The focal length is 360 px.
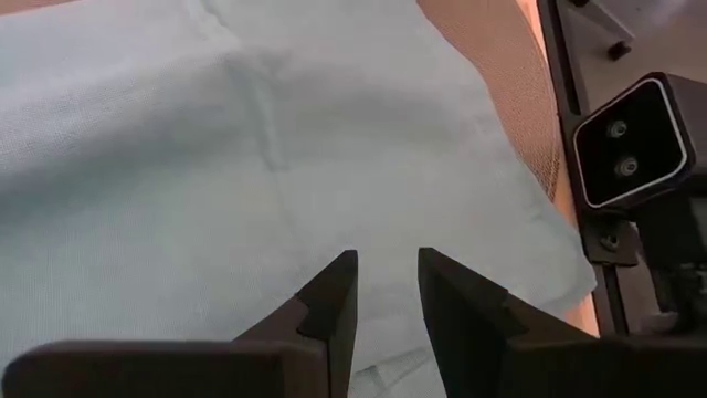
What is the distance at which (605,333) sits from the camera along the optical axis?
0.151m

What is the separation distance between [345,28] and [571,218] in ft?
0.499

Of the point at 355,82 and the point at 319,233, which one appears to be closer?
the point at 319,233

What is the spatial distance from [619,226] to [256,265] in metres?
0.163

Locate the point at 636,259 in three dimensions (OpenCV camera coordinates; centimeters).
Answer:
(12.8, 2.6, 16.2)

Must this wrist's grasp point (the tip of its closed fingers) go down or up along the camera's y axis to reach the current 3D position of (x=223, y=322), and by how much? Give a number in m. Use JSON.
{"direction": "down", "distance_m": 0.024}

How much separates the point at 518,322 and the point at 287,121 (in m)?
0.133

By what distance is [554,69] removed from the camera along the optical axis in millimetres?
208

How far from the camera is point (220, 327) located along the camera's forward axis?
12.7cm

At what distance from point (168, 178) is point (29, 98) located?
0.065 meters

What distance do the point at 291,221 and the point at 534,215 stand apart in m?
0.113

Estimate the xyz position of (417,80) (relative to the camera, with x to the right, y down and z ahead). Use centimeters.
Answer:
(3.2, -6.5, 18.8)

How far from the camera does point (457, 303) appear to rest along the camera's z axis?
7.4cm

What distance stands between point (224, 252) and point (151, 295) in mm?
29

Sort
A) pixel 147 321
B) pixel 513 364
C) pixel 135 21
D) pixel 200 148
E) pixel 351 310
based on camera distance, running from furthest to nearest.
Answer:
pixel 135 21, pixel 200 148, pixel 147 321, pixel 351 310, pixel 513 364

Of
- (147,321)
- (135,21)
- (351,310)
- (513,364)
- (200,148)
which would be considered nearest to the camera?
(513,364)

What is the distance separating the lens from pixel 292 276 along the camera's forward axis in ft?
0.451

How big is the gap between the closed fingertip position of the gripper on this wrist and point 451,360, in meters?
0.036

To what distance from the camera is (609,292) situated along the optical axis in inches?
6.23

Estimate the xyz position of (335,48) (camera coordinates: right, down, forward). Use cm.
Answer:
(-1.1, -8.1, 18.7)

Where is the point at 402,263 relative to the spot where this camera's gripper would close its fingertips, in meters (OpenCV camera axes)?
(0.009, 0.006, 0.037)

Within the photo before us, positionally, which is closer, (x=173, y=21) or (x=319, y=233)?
(x=319, y=233)

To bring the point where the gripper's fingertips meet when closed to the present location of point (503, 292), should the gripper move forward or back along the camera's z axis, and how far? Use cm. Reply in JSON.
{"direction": "back", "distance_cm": 3.6}

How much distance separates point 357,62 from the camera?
0.610 ft

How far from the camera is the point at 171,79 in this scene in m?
0.164

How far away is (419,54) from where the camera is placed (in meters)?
0.196
